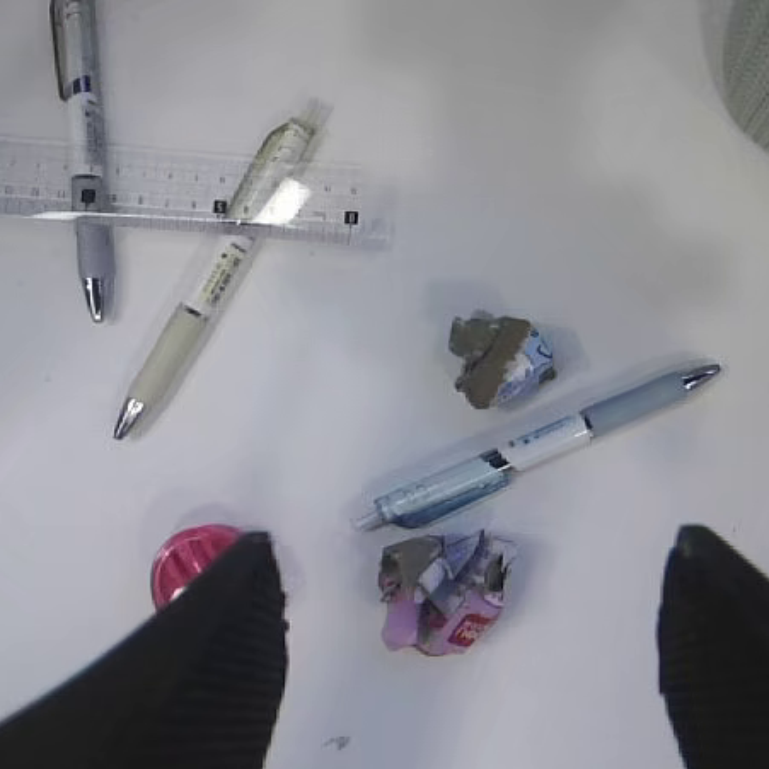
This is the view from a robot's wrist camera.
sideways offset of the blue-grey pen seen at 439,495 from fingertips: left 0.7 centimetres
the blue-grey pen seen at 439,495 depth along approach from fingertips: 16.3 centimetres
